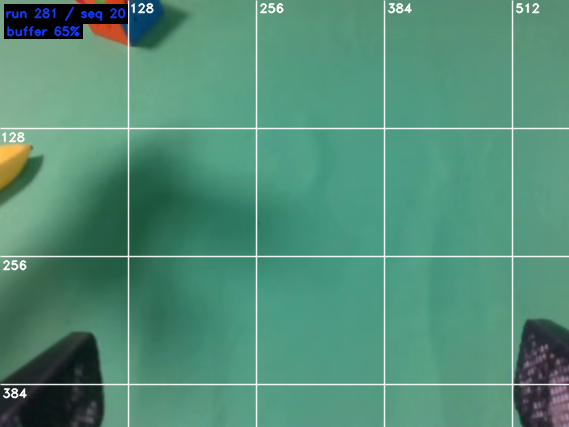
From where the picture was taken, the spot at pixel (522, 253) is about 340mm away.
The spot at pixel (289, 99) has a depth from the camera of 453mm.
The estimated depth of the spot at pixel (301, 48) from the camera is 485mm.
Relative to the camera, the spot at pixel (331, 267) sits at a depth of 360mm.
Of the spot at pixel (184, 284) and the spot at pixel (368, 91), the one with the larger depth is the spot at pixel (368, 91).
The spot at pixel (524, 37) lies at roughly 438mm from the camera.
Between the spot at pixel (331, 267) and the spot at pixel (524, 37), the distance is 254mm.
